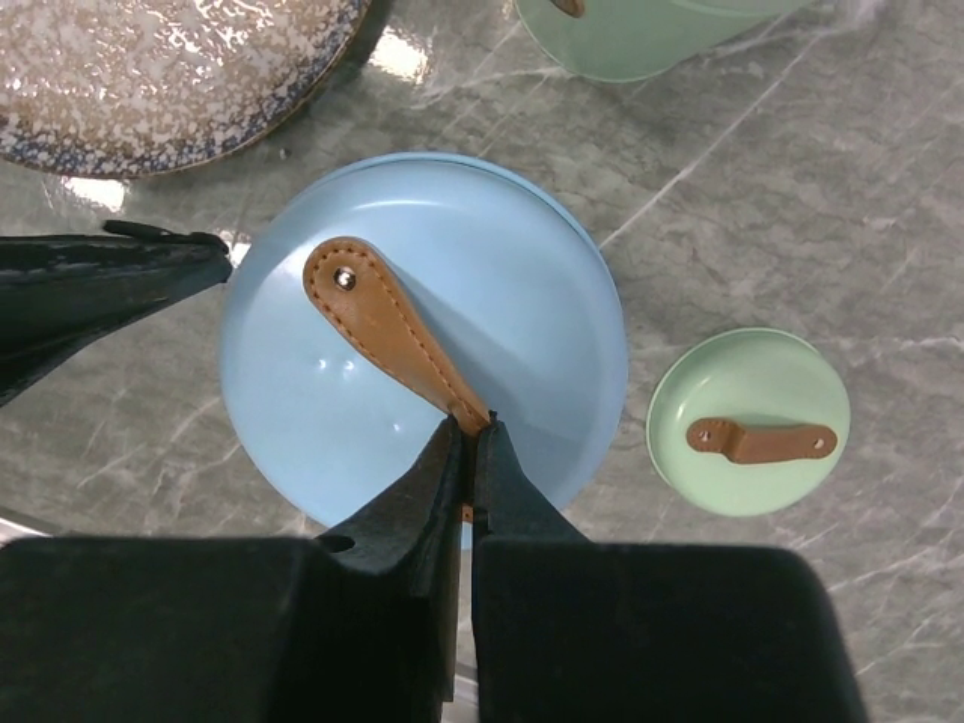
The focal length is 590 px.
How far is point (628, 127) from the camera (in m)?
0.288
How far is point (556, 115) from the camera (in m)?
0.285
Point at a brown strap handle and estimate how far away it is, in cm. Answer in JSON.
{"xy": [389, 324], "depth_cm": 13.6}
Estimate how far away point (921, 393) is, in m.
0.340
